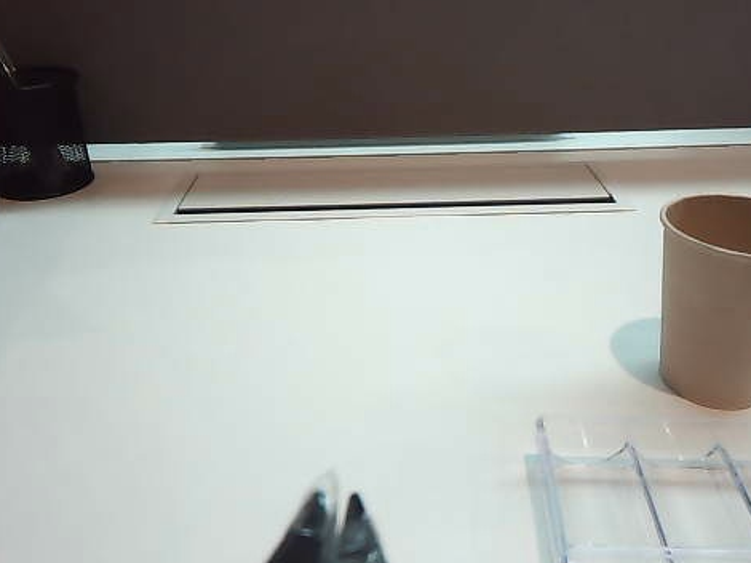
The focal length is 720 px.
1. What lateral offset separates the cup near [743, 255] from the gripper's fingertips?
(A) left 162 mm
(B) right 162 mm
(B)
2. I'd like the distance from the camera to the tray near [657, 511].
(A) 311 mm
(B) 153 mm
(A)
3. Give the lateral move that would center the gripper on the tray near [657, 511].
(A) left 116 mm
(B) right 116 mm
(B)
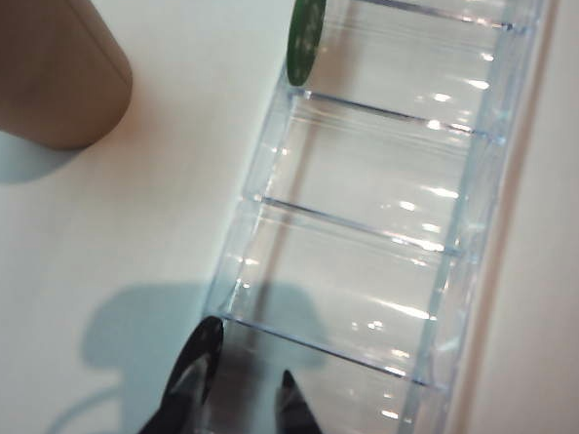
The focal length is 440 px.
4. What lateral offset separates the green chip near [307, 19] from the gripper's fingertips, in mm?
Right 17 mm
5. I'd like the distance from the camera to the green chip near [307, 19].
(A) 87 mm
(B) 144 mm
(B)
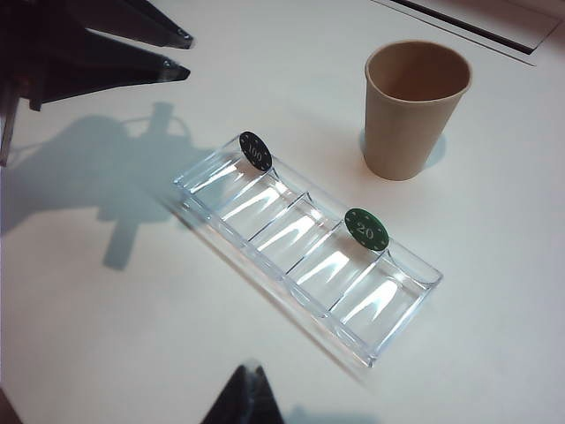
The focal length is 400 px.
6. What lateral offset separates the green chip near [365, 229] from the gripper's fingertips?
(A) left 63 mm
(B) right 63 mm
(B)
7. I'd like the distance from the camera to the green chip near [365, 229].
(A) 2957 mm
(B) 638 mm
(C) 296 mm
(D) 1373 mm
(C)
